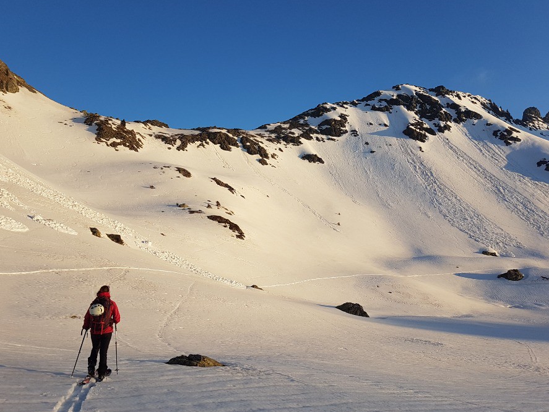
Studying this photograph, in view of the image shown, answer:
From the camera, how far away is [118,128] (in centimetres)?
6482

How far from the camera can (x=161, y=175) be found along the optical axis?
51.4m

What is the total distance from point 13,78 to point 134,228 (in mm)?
59897

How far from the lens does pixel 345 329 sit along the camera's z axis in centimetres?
1659

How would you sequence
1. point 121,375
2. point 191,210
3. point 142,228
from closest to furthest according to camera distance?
point 121,375 < point 142,228 < point 191,210

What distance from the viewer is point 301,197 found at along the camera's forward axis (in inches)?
2607

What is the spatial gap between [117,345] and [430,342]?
525 inches

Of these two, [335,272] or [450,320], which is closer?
[450,320]

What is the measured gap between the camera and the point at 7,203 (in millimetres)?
22401

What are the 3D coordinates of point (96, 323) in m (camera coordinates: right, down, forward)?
(-3.56, 2.34, 6.77)

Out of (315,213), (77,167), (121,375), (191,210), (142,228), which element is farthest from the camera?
(315,213)

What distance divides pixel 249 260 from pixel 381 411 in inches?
1077

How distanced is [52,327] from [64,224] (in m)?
15.0

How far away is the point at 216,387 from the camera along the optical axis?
6264 mm

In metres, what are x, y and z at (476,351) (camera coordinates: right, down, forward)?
(8.65, 6.24, 14.88)

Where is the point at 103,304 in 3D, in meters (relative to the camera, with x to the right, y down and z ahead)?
(-3.48, 2.00, 6.92)

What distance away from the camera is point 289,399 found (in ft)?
19.6

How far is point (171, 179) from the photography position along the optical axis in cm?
5060

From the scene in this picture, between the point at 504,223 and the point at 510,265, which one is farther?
the point at 504,223

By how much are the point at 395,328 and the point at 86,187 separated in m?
40.7

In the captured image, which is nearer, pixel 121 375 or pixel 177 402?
pixel 177 402

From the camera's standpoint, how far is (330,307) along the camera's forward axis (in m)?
24.6

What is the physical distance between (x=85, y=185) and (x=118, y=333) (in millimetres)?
39570
